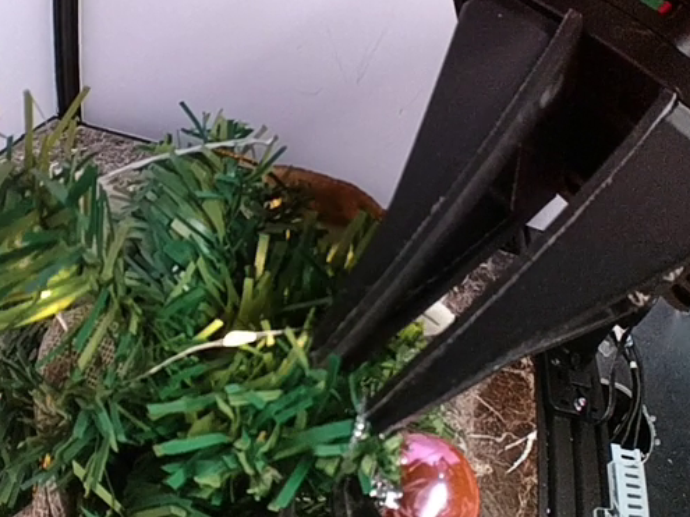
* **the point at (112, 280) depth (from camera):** 3.5 inches.
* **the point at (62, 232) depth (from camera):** 2.8 inches.
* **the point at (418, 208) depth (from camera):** 3.2 inches.
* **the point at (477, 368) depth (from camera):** 3.1 inches.
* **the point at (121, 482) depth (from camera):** 3.2 inches.
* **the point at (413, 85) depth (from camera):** 22.4 inches.
